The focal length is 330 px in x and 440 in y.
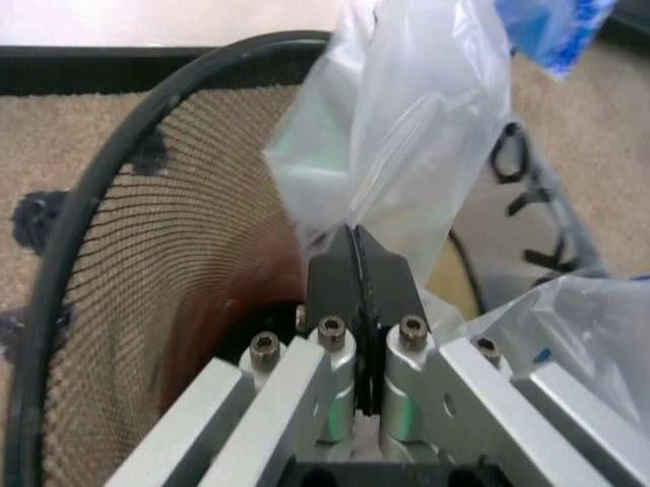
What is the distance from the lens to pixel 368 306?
9.9cm

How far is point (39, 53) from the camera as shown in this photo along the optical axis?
0.370m

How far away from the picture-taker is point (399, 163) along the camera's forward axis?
0.140m

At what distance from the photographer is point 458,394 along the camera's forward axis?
72 millimetres

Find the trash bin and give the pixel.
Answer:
(122,305)

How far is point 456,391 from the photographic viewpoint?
7.3cm

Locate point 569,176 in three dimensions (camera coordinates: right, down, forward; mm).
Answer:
(444, -98, 591)

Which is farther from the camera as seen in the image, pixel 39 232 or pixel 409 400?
pixel 39 232

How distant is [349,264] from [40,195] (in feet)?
1.358

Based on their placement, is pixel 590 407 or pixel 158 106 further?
pixel 158 106

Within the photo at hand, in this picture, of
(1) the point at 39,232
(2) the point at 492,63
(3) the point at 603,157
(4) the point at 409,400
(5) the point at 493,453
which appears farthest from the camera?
(3) the point at 603,157

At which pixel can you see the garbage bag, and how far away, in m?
[406,133], 0.137 m

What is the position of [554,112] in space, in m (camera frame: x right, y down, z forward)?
(0.458, -0.203, 0.650)

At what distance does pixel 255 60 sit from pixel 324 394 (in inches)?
5.25

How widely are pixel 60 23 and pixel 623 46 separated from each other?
1.082m

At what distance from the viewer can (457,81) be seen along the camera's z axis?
135mm

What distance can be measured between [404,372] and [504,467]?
0.028 metres

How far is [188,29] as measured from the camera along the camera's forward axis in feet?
1.320

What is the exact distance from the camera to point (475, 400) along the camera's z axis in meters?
0.067
